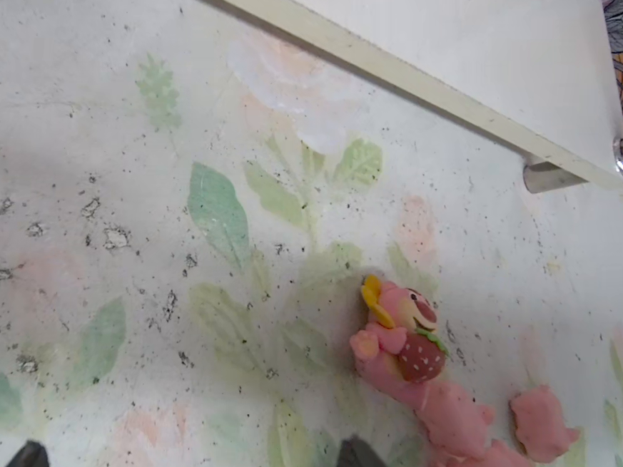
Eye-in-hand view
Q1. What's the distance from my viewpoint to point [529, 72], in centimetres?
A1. 34 centimetres

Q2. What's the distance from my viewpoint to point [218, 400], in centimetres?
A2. 22 centimetres

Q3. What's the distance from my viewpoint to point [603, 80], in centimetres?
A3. 44 centimetres

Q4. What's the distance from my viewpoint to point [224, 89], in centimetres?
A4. 24 centimetres

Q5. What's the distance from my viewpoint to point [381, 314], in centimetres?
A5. 29 centimetres

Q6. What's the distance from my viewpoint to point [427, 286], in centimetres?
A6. 35 centimetres

